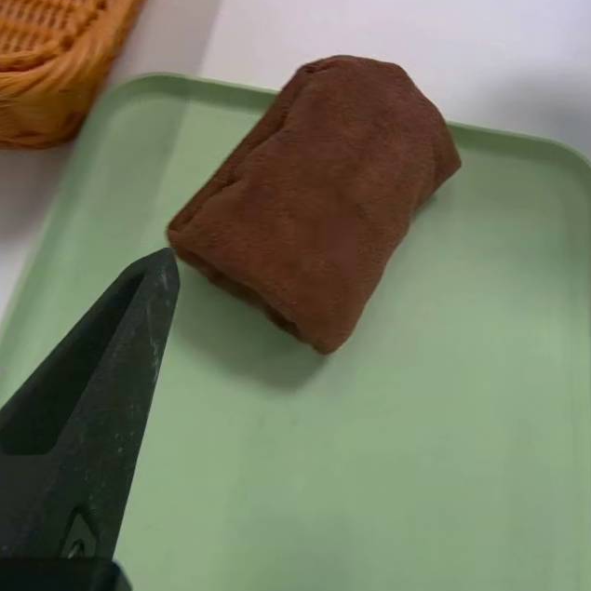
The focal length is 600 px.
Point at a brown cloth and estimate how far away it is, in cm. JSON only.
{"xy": [292, 225], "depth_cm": 22.9}
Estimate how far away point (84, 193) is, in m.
0.289
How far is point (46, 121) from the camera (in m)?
0.270
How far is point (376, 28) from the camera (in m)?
0.359
